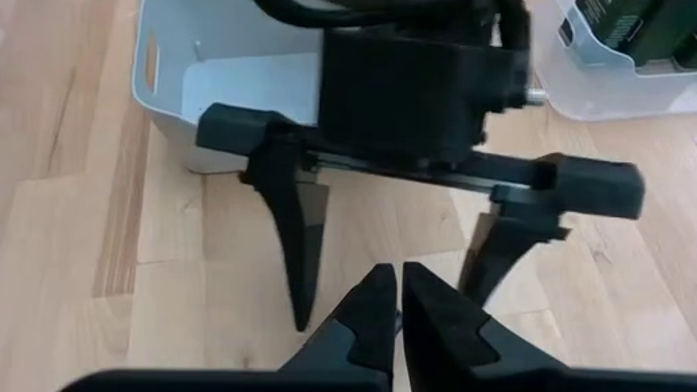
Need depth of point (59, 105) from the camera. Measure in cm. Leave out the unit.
36.7
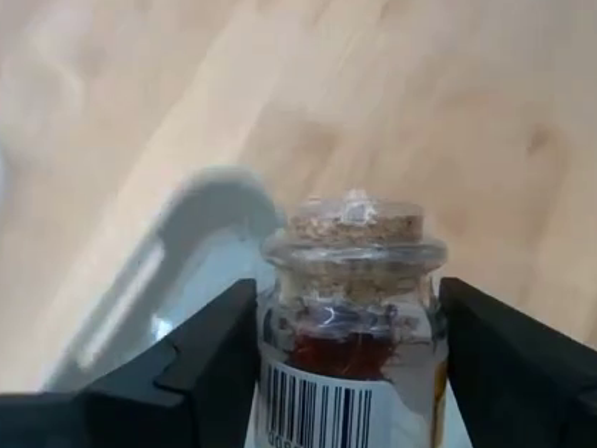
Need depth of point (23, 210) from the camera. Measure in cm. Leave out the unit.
24.4
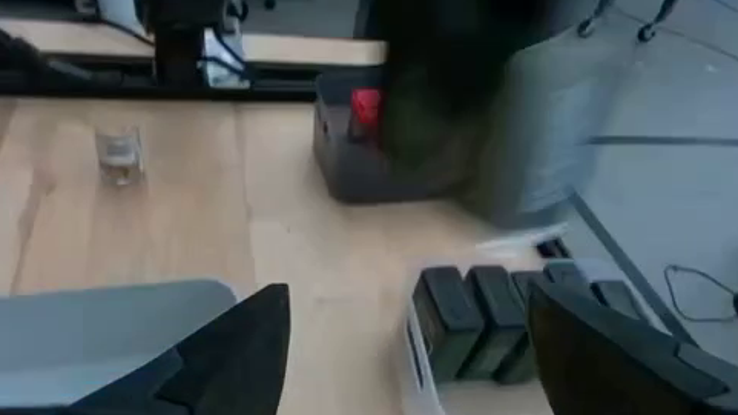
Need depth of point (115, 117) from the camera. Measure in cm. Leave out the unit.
54.7
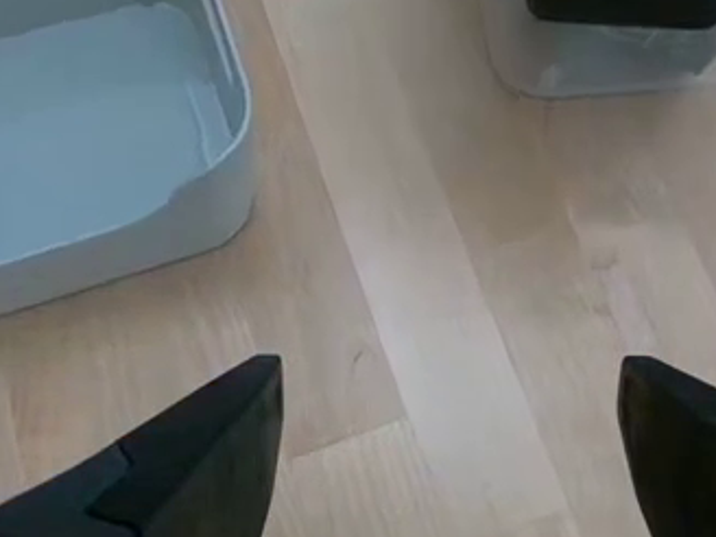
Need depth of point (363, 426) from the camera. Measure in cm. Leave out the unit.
27.0
